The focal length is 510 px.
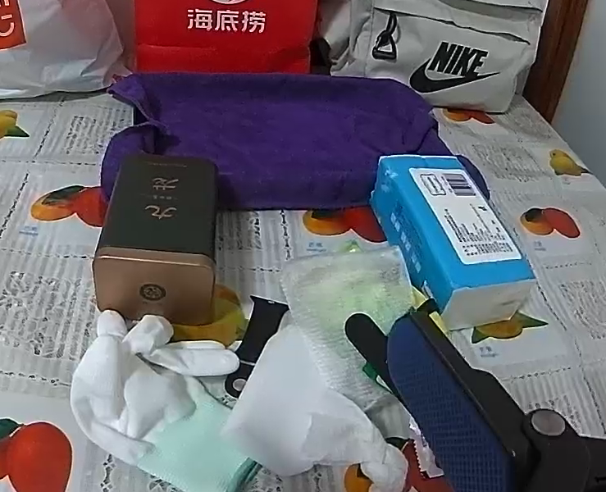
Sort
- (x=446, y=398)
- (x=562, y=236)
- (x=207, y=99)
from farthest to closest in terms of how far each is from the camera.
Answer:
1. (x=207, y=99)
2. (x=562, y=236)
3. (x=446, y=398)

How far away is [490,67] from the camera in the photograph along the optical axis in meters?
0.653

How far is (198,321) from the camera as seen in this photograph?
35.1 centimetres

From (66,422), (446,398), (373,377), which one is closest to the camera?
(446,398)

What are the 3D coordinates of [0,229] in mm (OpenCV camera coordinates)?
(-253, -8, 371)

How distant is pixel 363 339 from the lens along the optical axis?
1.049ft

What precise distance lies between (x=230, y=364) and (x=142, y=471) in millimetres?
86

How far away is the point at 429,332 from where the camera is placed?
0.353ft

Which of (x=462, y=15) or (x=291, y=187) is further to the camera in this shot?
(x=462, y=15)

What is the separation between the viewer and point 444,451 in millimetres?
92

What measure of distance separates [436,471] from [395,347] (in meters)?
0.232

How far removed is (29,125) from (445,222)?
0.440m

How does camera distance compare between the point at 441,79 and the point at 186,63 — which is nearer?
the point at 186,63

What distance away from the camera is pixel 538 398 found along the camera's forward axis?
35.6 centimetres

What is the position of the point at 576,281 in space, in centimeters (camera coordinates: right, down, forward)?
(28.4, 4.5, 46.3)

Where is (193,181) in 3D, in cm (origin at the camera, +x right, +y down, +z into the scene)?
(-8.2, -4.8, 37.2)

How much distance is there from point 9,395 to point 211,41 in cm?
47.2

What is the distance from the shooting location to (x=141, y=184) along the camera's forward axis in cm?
35.7

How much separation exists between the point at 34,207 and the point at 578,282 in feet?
1.741

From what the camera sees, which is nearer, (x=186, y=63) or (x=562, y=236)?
(x=562, y=236)

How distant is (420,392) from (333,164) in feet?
1.413

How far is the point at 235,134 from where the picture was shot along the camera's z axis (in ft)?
1.754

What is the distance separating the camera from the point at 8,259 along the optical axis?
0.350 metres
